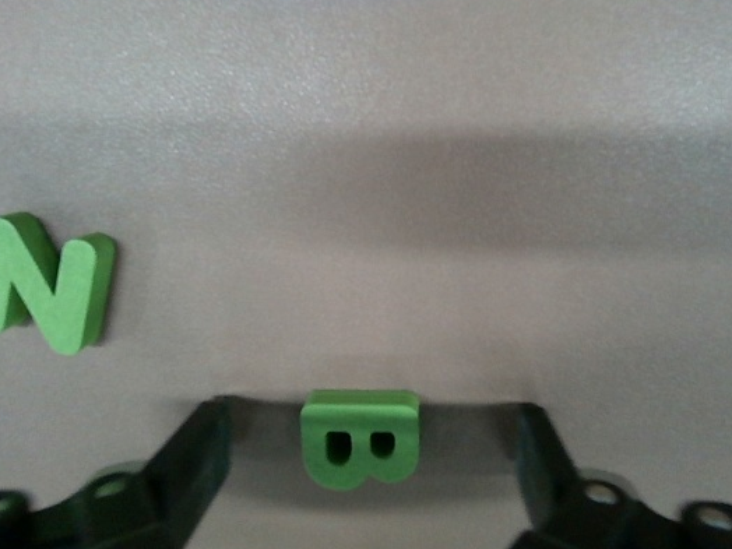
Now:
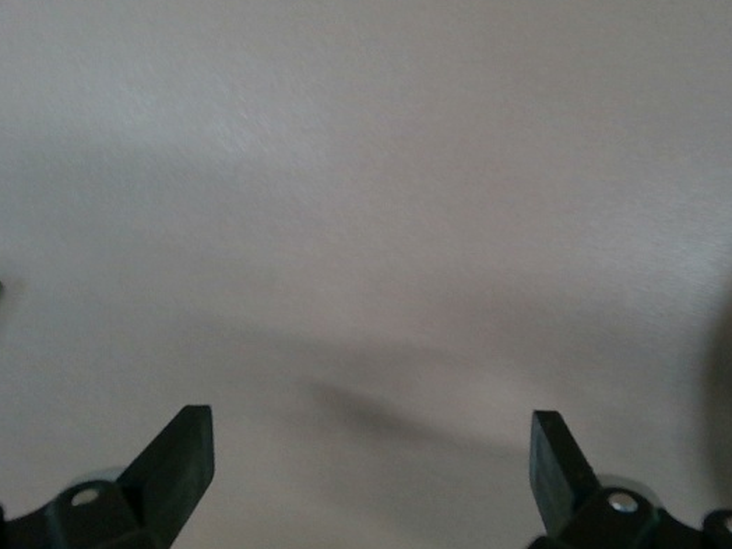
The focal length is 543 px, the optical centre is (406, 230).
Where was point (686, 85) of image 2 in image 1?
out of view
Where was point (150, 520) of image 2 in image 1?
on the gripper
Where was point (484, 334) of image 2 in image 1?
out of view
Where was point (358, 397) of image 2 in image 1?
[720, 276]
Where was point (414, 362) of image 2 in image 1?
out of view
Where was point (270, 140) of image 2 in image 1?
out of view
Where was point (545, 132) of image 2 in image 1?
out of view
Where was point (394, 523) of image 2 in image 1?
out of view
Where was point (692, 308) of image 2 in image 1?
out of view
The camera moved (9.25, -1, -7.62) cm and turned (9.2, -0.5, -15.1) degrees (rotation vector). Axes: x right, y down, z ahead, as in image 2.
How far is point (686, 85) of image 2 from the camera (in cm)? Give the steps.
Same point in image 1: out of view, so can't triangulate
Estimated depth ≈ 20.3 cm
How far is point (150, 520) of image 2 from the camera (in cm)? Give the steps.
Same point in image 1: it moves with the camera, so can't triangulate
Estimated depth ≈ 11.3 cm
